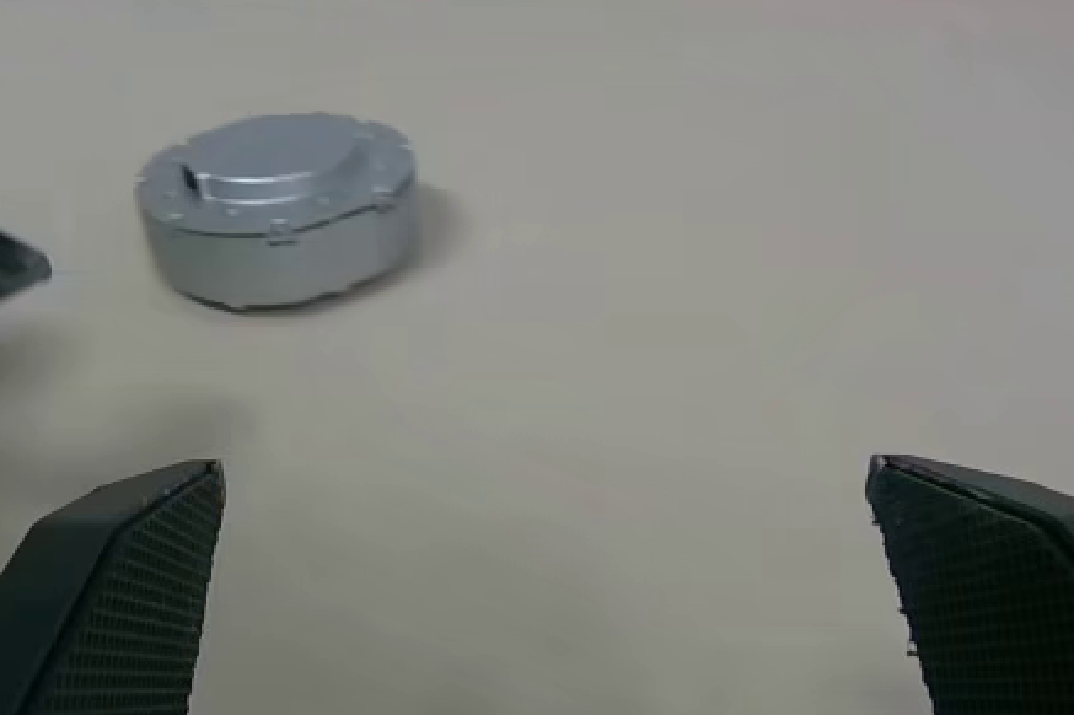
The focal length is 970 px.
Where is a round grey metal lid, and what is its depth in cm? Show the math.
Location: (318, 187)
Edges: (144, 218), (414, 202)
Size in the image = sqrt((414 - 144)**2 + (218 - 202)**2) = 270 px
True size ~ 8.5 cm
Depth = focal length * true size / size in the image = 970 * 8.5 / 270 = 30.5 cm
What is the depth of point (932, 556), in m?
0.090
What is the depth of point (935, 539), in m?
0.090
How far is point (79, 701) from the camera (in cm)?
6.6
